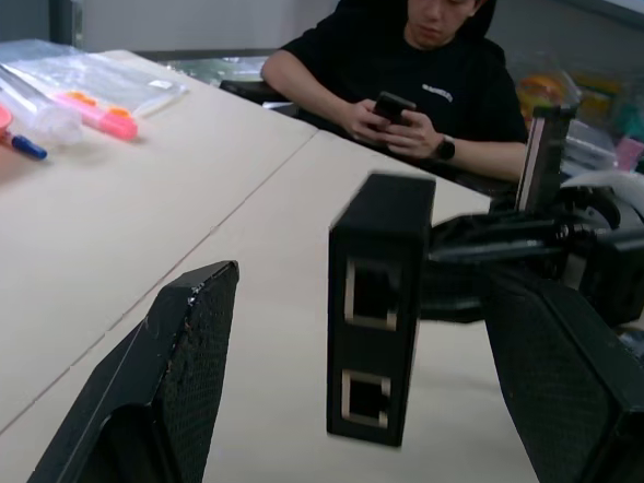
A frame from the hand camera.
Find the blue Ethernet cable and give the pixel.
not in the image
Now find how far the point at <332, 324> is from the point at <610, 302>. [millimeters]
93
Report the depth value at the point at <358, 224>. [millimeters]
93
